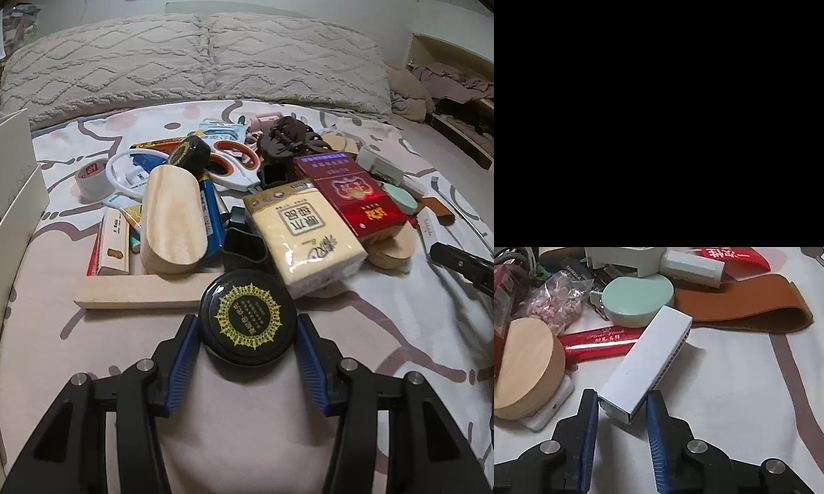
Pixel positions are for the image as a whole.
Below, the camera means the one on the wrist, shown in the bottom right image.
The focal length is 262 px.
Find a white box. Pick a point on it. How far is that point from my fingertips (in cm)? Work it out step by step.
Where the fingertips would meet: pixel (624, 404), depth ≈ 12.9 cm
White box: pixel (646, 361), depth ≈ 12.8 cm
Ahead = object depth − fingertip depth = 12.8 − 12.9 = -0.1 cm
Right of the fingertips ≈ 1.1 cm
Down from the fingertips ≈ -2.2 cm
Total distance = √(ahead² + right² + down²) = √((-0.1)² + 1.1² + (-2.2)²) = 2.5 cm
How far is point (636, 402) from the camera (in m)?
0.115
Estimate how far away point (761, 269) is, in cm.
18.7
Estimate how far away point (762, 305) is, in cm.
14.4
